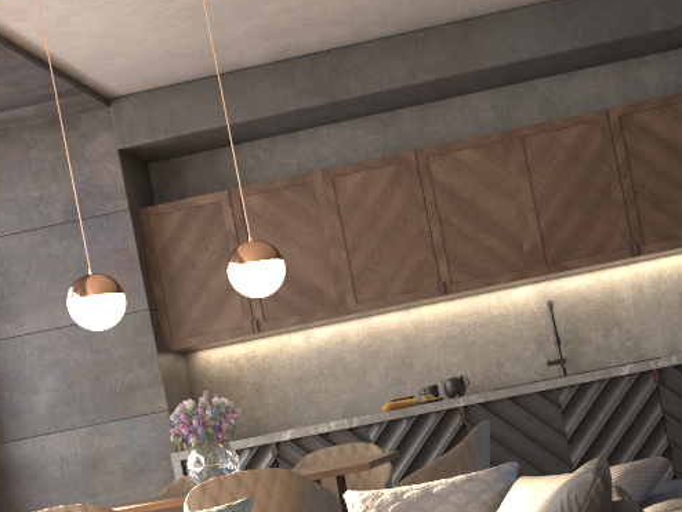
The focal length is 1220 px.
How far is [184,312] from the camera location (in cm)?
739

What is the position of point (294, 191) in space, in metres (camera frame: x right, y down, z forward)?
(-0.26, -0.37, 7.33)

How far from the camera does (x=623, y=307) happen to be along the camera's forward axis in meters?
7.23

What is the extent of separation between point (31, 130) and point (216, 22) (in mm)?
1640

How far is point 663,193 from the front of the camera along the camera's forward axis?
6.92m

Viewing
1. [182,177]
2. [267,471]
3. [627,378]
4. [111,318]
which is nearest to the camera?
[267,471]

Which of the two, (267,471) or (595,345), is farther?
(595,345)

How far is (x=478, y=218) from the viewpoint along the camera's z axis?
7108 millimetres

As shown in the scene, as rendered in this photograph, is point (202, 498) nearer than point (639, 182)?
Yes

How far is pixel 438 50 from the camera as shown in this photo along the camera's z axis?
7.10 m

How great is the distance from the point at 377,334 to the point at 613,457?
5.55 feet

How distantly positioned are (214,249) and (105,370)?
96cm

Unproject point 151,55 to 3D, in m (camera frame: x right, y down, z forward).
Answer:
(-1.00, -1.05, 6.82)

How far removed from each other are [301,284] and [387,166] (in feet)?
2.81

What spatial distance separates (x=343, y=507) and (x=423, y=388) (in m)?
2.08

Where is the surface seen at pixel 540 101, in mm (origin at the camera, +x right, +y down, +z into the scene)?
(1209, -931, 7450)

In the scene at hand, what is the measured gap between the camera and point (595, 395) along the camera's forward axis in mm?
6641

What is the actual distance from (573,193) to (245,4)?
2122 millimetres

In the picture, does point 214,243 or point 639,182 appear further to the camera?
point 214,243

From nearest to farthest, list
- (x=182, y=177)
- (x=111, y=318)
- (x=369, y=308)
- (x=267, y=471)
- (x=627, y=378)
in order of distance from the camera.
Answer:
(x=267, y=471), (x=111, y=318), (x=627, y=378), (x=369, y=308), (x=182, y=177)

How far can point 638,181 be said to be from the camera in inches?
274

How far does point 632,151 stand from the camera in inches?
275

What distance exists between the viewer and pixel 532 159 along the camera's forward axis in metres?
7.08
